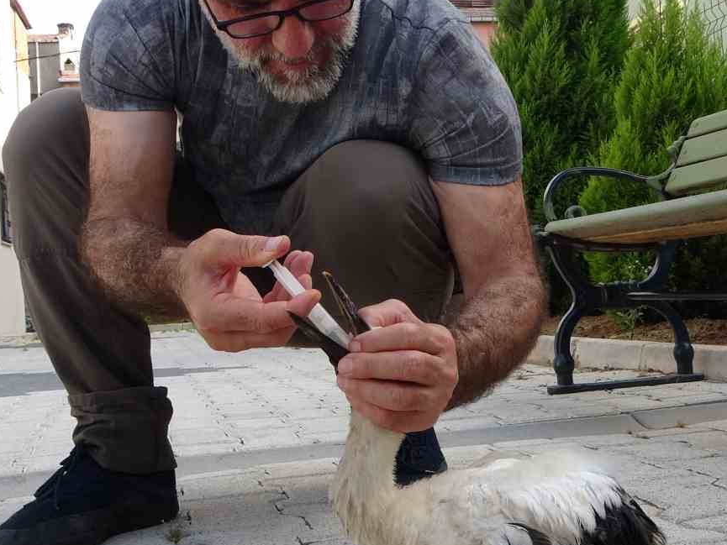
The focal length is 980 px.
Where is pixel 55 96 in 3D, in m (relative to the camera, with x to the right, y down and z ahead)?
(-0.86, -0.49, 2.77)

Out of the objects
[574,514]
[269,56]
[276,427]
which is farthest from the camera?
[276,427]

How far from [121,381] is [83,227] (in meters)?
0.46

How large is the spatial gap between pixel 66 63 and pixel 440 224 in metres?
38.4

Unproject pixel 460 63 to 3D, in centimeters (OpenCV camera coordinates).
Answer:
(25, -54, 248)

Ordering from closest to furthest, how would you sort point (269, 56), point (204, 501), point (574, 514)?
point (574, 514) < point (269, 56) < point (204, 501)

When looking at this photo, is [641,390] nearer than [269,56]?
No

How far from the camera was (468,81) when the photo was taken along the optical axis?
8.09 ft

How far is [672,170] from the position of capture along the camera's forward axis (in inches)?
197

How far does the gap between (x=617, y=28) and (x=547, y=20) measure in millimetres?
662

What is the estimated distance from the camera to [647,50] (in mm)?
7014

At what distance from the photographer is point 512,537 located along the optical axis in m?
1.60

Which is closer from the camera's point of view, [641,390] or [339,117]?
[339,117]

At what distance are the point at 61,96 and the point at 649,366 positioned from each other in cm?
371

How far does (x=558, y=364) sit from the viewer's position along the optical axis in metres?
4.73

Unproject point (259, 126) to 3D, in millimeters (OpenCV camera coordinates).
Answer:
(-273, -384, 2570)

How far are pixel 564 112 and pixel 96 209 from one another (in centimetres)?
623

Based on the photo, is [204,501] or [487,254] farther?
[204,501]

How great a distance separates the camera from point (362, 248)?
2.34m

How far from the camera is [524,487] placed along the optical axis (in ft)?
5.48

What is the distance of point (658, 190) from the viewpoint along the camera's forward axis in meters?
5.02

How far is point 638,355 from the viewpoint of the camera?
17.9ft

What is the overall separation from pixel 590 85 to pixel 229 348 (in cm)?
681
